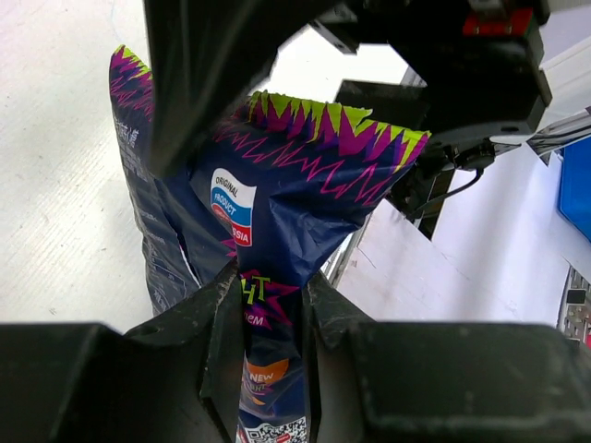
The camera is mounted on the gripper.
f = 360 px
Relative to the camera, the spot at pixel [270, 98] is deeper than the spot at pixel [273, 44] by 2.6 cm.
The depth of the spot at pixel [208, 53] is 10.5 cm.
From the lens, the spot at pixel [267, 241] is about 11.2 cm away.
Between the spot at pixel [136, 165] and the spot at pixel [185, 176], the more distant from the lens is the spot at pixel [136, 165].
